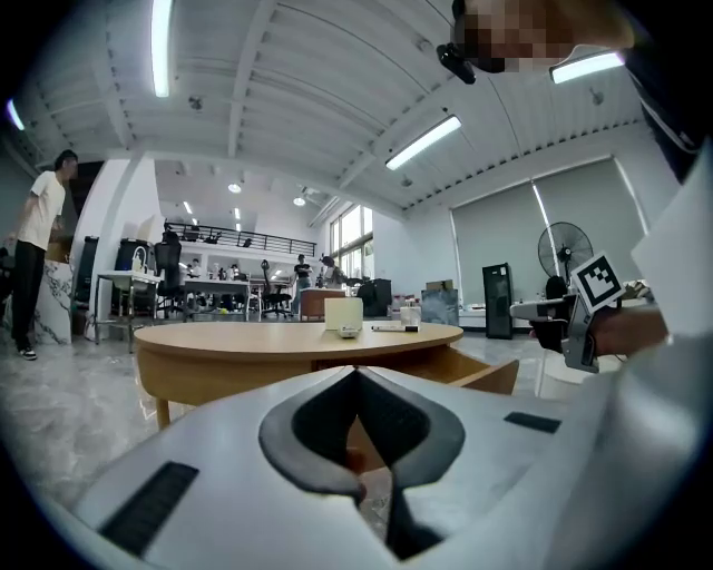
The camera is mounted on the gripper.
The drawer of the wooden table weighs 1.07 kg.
Which is farther from the spot the photo was taken from, pixel (474, 327) or the table at pixel (234, 341)?
The more distant is pixel (474, 327).
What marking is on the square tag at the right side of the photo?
It has a black and white blocky pattern, like a fiducial marker.
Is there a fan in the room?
Yes, there is a large fan on the right side of the room.
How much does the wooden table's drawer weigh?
The drawer weighs 1.07 kg.
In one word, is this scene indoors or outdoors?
Indoors
Distance of pixel (425, 305) from the lens?
3.02 metres.
